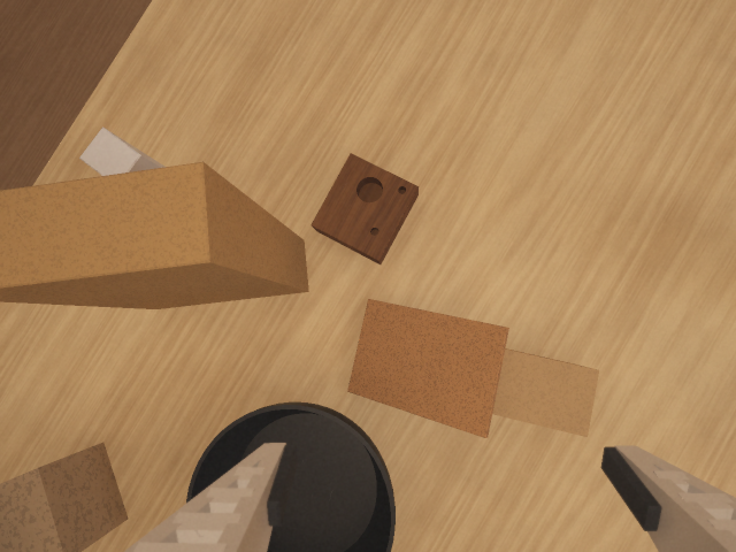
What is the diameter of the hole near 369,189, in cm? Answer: 2.0
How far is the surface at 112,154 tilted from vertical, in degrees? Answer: 90
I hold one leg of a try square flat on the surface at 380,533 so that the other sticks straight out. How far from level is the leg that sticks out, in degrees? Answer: 16
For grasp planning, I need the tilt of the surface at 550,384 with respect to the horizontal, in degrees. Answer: 0
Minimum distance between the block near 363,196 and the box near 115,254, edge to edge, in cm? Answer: 1.3
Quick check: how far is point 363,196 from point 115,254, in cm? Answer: 21.0
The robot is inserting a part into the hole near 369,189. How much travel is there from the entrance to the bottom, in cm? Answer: 1.5
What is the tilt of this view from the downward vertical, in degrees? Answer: 8
